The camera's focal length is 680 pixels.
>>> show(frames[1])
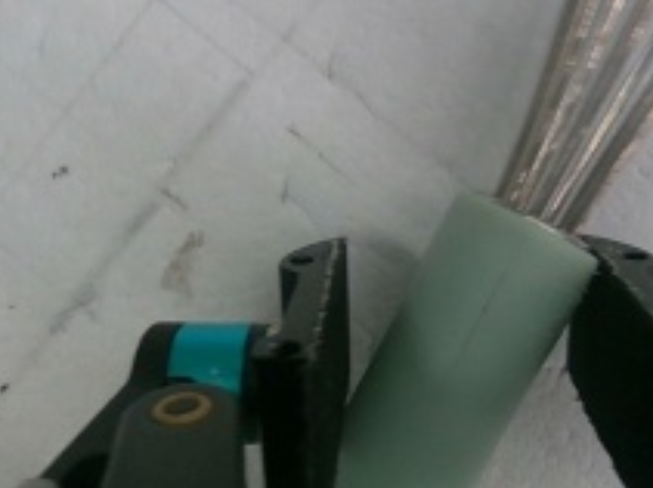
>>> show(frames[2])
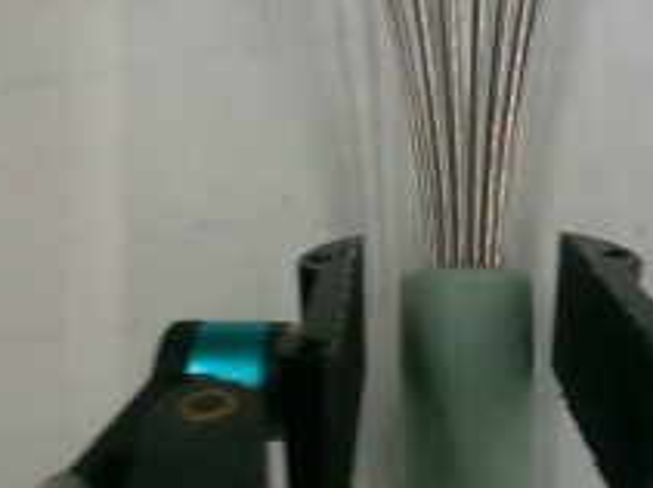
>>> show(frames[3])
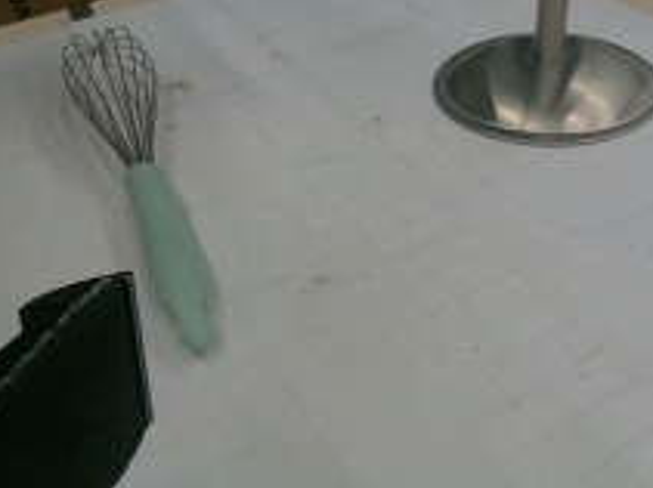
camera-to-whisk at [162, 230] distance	33.5 cm
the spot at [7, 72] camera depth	54.5 cm
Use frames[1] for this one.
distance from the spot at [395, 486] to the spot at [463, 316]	2.2 cm
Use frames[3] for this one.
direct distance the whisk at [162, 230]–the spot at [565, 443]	20.8 cm
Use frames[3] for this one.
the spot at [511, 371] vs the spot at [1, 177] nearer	the spot at [511, 371]
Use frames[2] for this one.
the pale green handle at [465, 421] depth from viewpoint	8.4 cm
